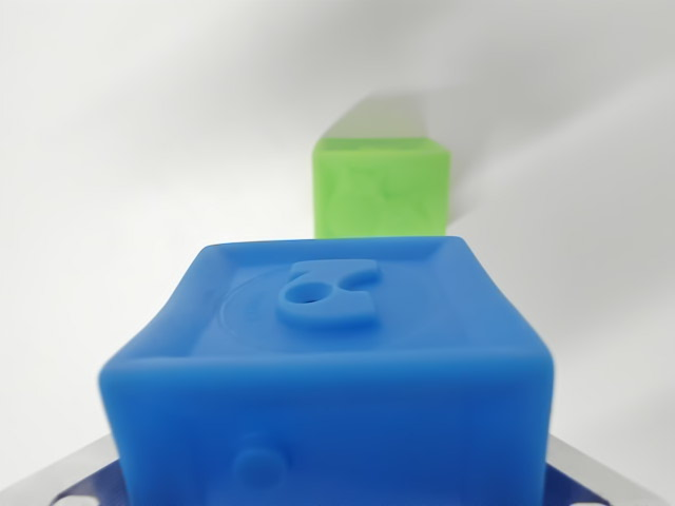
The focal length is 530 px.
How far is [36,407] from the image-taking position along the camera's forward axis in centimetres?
30.5

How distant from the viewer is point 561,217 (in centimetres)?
26.9

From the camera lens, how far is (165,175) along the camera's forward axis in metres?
0.265

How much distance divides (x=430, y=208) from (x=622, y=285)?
131 millimetres

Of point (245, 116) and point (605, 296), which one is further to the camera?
point (605, 296)

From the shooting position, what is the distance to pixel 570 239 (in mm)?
272

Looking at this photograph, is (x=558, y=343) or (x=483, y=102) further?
(x=558, y=343)

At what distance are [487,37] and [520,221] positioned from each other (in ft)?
0.293

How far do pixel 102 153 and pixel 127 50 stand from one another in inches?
1.98

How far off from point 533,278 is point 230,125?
0.562 ft

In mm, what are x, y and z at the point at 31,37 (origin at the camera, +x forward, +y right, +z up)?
(247, -145, 100)

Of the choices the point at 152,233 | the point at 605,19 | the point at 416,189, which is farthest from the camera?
the point at 152,233

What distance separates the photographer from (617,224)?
27.0cm

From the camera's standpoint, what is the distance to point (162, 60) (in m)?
0.249

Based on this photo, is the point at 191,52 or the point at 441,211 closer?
the point at 441,211

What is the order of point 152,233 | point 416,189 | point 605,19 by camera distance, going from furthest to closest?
point 152,233
point 605,19
point 416,189

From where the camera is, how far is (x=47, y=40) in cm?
24.7

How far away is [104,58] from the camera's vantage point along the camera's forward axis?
9.81 inches

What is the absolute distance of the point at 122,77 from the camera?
0.826 ft

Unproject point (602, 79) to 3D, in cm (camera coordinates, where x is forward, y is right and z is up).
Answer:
(25.0, 11.9, 8.1)

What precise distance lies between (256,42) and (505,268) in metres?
0.165

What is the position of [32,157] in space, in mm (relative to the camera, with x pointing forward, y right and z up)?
(263, -153, 47)

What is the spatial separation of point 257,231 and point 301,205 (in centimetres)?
2.6
